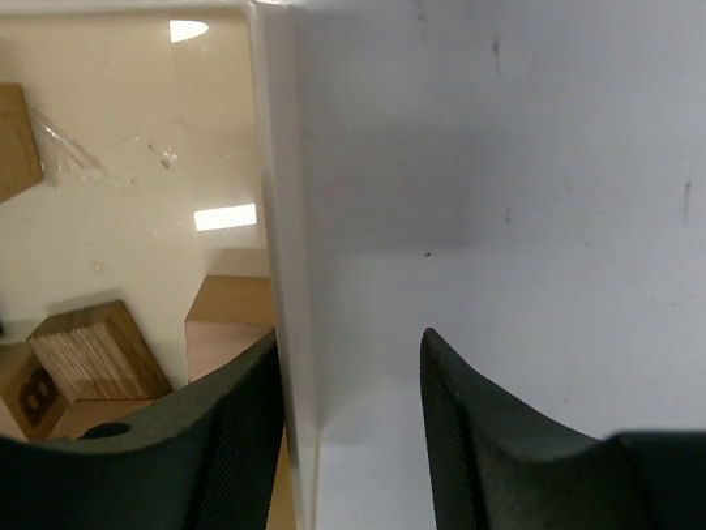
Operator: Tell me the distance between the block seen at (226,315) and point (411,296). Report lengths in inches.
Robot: Around 2.7 inches, point to point.
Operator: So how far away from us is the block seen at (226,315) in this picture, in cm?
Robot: 16.3 centimetres.
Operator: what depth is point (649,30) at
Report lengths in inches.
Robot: Point (649,30) sits about 5.9 inches away.
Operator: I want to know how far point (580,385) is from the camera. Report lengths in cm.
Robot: 21.1 centimetres.
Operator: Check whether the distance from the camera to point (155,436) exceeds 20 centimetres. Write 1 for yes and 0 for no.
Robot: 0
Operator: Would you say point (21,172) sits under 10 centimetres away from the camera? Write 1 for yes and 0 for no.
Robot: 0
